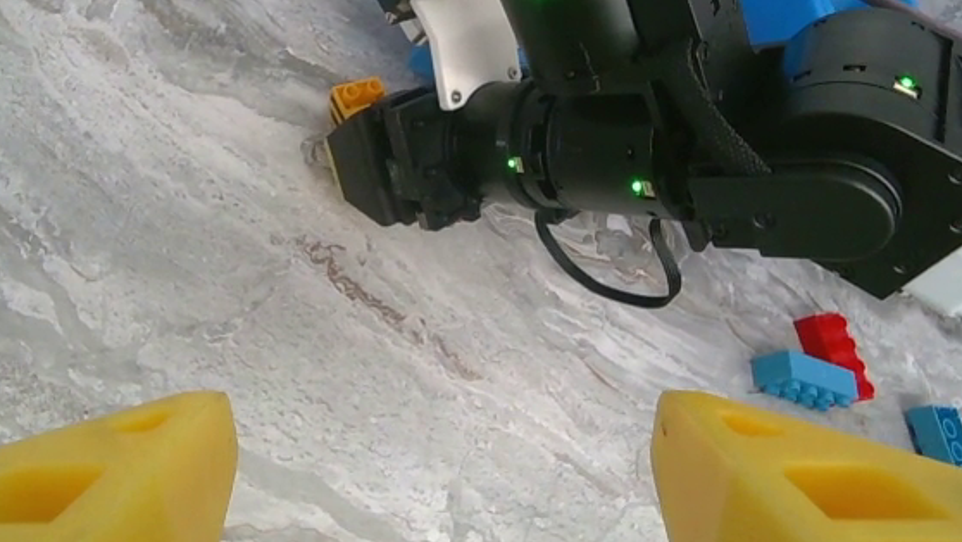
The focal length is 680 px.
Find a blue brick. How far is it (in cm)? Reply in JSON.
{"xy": [799, 378], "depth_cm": 43.8}
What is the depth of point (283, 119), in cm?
38.6
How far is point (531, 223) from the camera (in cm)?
43.3
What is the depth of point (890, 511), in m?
0.07
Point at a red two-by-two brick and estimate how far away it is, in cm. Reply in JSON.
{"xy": [826, 337], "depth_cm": 48.8}
